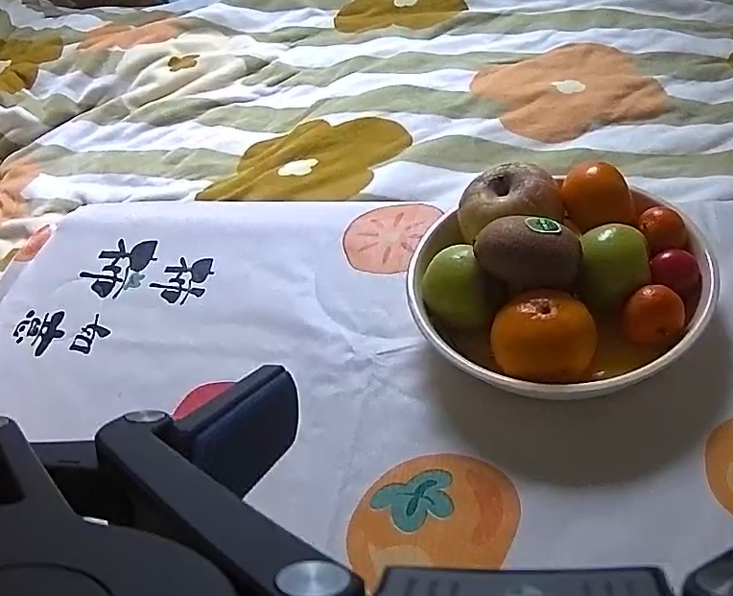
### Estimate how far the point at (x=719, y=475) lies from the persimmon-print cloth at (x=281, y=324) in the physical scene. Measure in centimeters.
The straight-line distance between the persimmon-print cloth at (x=281, y=324) and the point at (x=719, y=475) is 30.3 centimeters.

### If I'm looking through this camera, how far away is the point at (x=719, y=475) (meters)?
Along the camera's viewing axis, the point at (x=719, y=475) is 0.351 meters out.

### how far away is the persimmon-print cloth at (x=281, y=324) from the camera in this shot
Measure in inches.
Measured from the camera, the persimmon-print cloth at (x=281, y=324) is 19.8 inches away.

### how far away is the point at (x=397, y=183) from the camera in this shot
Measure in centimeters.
Along the camera's viewing axis, the point at (x=397, y=183) is 87.5 centimeters out.

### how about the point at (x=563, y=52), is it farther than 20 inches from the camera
Yes.

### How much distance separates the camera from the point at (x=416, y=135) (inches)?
The point at (x=416, y=135) appears at a camera distance of 37.7 inches.

